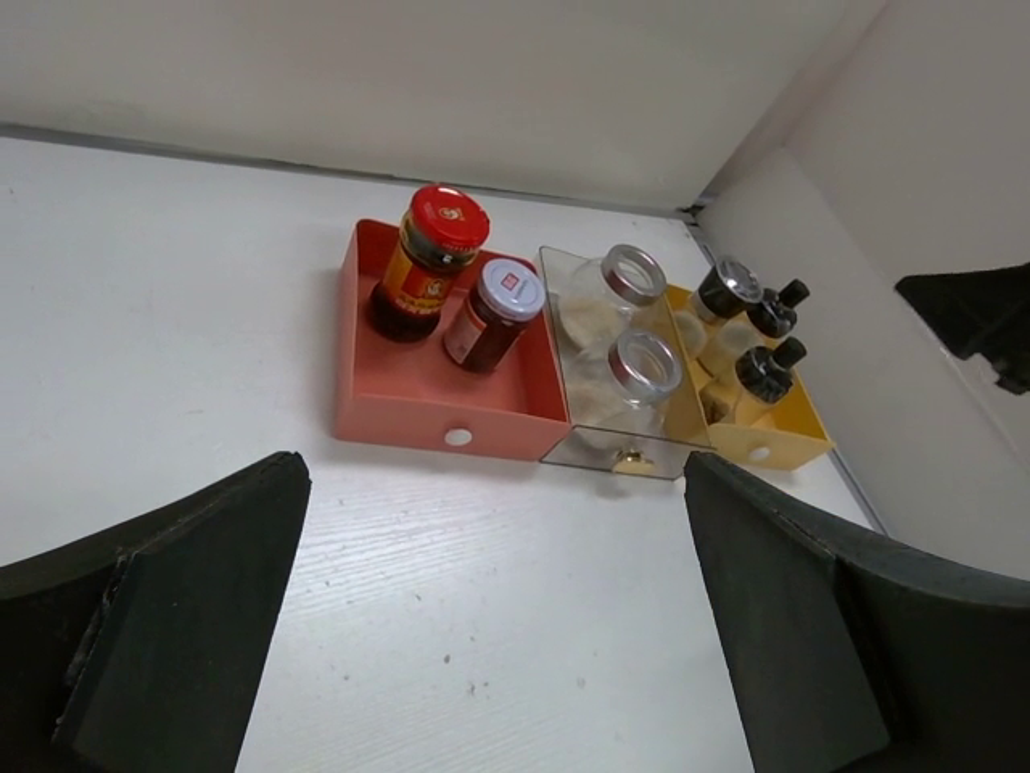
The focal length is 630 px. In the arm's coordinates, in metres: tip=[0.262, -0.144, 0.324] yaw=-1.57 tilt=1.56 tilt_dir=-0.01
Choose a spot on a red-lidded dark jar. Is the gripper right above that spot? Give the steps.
Red-lidded dark jar: pixel (444, 229)
Going straight down, the gripper lands at: (282, 721)
Gap right in the image ~ 0.028 m
Gap up in the image ~ 0.314 m
Image right, in the arm's axes = (cos(yaw), sin(yaw)) = (cos(-1.57), sin(-1.57)) = (0.001, -1.000)
Image up, in the arm's axes = (-sin(yaw), cos(yaw)) = (1.000, 0.001)
Move = gap right * image right + gap up * image up = 0.028 * (0.001, -1.000) + 0.314 * (1.000, 0.001) = (0.314, -0.028) m
Target = tip + move = (0.262, -0.144) + (0.314, -0.028) = (0.576, -0.172) m
Length of the move = sqrt(0.314**2 + (-0.028)**2) = 0.315 m
Lined up (within 0.02 m)? 0.315 >= 0.02, so no
